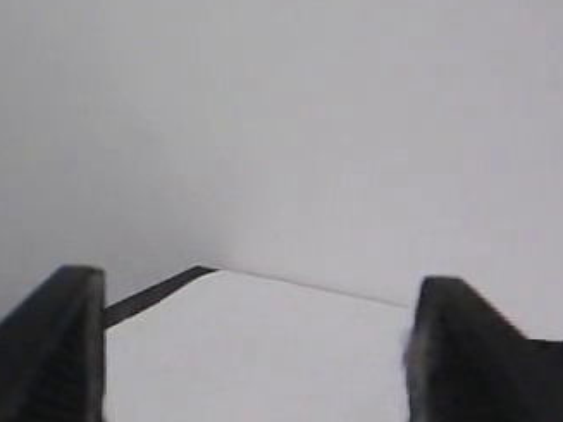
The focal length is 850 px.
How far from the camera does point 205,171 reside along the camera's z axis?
2.801 ft

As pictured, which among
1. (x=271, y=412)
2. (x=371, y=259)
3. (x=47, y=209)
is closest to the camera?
(x=271, y=412)

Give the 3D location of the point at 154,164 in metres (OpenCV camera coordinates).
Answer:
(-0.133, -0.048, 0.883)

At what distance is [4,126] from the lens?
3.152 feet

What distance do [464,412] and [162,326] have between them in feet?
2.210

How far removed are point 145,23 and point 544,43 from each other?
1.246ft

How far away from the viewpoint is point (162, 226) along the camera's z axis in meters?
0.909

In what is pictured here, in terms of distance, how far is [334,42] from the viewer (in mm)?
731

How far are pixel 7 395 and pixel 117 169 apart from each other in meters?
0.837

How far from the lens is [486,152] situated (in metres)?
0.704

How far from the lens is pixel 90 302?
113mm

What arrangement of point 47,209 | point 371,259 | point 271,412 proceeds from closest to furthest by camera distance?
point 271,412 < point 371,259 < point 47,209

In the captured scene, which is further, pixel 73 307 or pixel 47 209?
pixel 47 209

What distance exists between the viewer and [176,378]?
2.180 ft

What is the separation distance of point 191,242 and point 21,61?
275mm

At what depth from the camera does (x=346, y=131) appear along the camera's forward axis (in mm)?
760

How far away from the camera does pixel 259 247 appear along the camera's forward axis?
857mm

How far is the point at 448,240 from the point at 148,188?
32.4 centimetres

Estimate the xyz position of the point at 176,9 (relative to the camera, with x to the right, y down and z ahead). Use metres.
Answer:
(-0.101, -0.193, 0.796)

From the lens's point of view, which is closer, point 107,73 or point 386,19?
point 386,19

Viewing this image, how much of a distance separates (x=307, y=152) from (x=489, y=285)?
0.643 feet

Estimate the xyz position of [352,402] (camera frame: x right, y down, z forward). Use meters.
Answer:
(0.050, 0.134, 0.630)

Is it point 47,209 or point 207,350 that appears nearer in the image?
point 207,350
